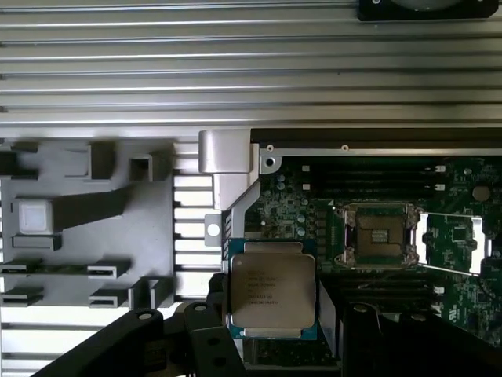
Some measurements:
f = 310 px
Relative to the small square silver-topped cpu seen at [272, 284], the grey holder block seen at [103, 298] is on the left in the image.
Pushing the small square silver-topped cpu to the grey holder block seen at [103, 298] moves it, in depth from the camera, farther
